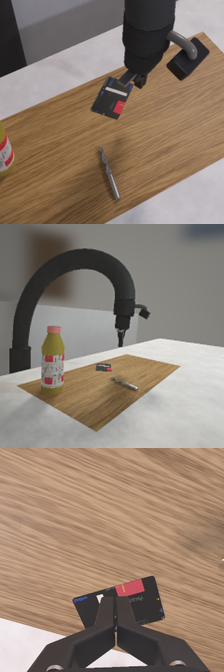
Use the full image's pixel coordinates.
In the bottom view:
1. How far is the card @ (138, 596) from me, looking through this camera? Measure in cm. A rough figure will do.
20 cm.
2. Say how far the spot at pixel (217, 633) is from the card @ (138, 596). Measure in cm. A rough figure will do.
10 cm.
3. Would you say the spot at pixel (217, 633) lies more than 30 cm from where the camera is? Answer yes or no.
No.
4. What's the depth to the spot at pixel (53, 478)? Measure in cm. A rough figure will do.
17 cm.
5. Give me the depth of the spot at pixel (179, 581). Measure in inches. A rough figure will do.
8 in.
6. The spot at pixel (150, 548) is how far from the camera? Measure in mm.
189 mm.
